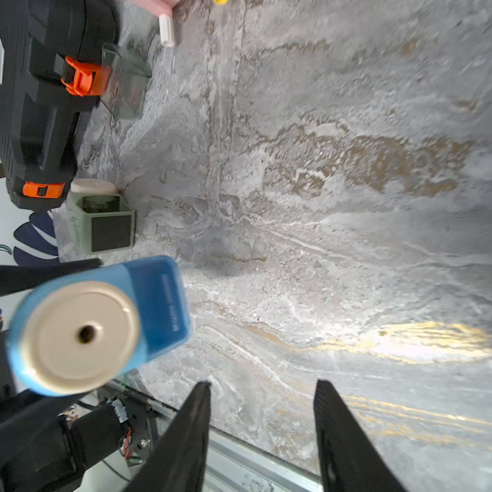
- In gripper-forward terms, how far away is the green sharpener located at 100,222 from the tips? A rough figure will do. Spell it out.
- Twenty-two centimetres.
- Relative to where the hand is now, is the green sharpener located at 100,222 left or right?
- Left.
